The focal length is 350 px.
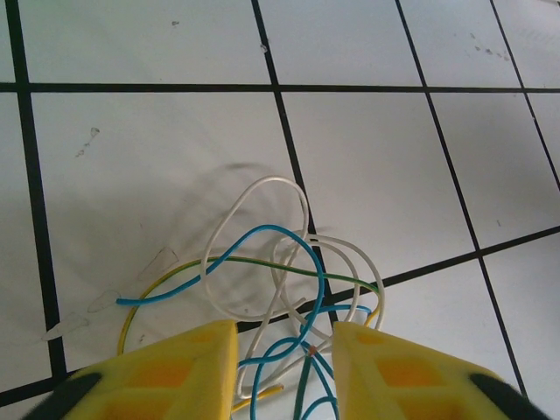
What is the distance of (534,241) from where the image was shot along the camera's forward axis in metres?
0.212

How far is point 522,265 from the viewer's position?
20.2 cm

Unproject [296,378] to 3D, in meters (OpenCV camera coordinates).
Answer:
(0.007, 0.065, 0.135)

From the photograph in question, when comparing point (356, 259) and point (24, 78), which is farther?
point (356, 259)

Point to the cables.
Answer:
(289,272)

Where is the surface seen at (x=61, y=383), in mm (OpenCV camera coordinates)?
(-67, 53, 106)

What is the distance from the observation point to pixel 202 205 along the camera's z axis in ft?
0.448

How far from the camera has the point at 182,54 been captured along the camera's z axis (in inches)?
5.83

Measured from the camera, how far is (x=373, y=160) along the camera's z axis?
17.6 cm

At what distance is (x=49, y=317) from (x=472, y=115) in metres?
0.243

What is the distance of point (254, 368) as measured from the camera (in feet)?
0.425

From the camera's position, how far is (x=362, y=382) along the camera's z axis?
0.062 m

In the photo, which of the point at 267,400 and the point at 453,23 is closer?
the point at 267,400

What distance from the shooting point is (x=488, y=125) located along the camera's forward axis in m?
0.221

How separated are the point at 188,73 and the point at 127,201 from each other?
0.202ft

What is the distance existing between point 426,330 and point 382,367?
0.110 meters

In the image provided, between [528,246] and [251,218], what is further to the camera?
[528,246]

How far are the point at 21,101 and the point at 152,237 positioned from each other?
6.5 centimetres
